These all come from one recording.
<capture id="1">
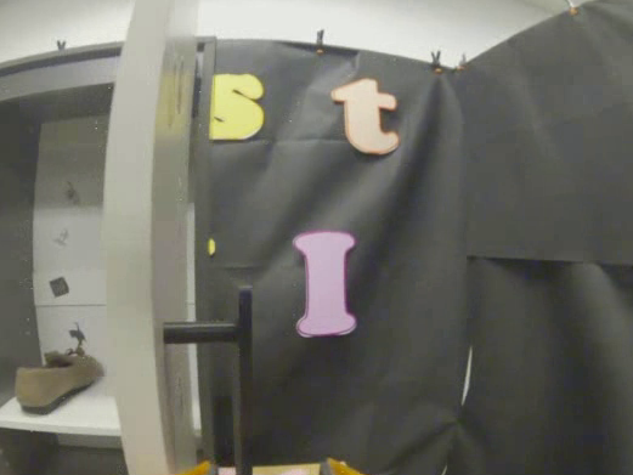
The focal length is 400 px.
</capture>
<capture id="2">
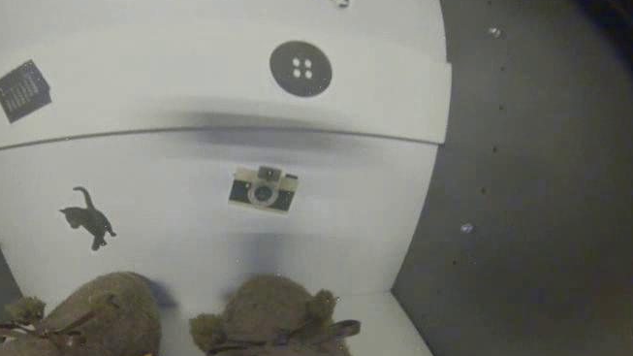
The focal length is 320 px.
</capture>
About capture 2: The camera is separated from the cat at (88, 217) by 16.9 centimeters.
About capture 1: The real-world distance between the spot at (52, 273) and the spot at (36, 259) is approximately 5.3 centimeters.
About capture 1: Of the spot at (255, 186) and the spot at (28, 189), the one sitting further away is the spot at (255, 186).
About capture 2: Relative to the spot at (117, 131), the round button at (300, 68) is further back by 2.7 centimeters.
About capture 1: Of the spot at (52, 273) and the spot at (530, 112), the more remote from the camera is the spot at (530, 112).
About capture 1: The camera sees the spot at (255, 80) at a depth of 105.6 centimeters.
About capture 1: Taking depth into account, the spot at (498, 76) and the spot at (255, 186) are 80.1 centimeters apart.
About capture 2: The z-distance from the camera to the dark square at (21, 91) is 12.7 centimeters.
